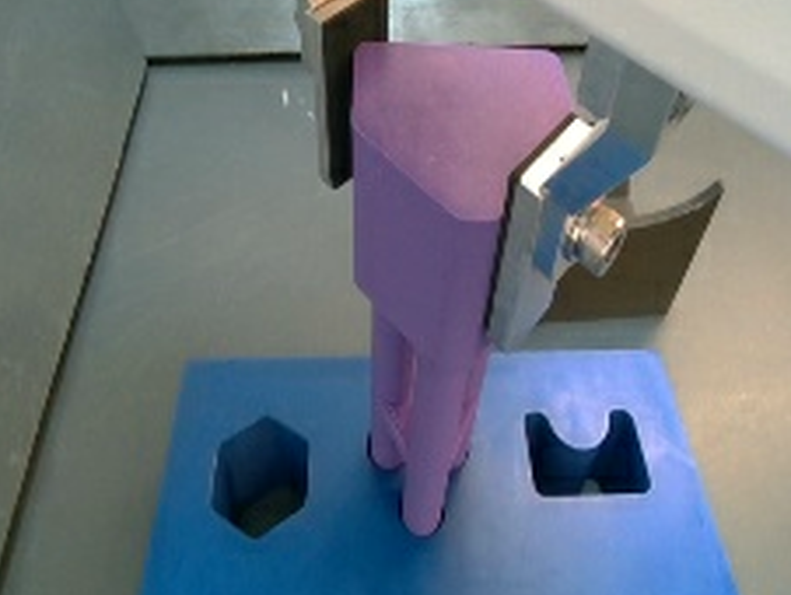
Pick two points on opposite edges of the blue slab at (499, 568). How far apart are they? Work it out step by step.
True size ≈ 22.2 cm
Edge pixels: (148, 568), (726, 568)
Size in pixels = 726 - 148 = 578 px
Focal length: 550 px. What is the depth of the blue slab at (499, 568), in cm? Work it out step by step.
Depth = focal length × true size / size in pixels = 550 × 22.2 / 578 = 21.1 cm
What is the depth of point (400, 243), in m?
0.14
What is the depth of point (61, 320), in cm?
31.6
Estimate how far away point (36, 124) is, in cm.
33.0
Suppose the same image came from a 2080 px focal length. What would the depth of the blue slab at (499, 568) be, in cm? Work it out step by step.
Depth = focal length × true size / size in pixels = 2080 × 22.2 / 578 = 79.9 cm
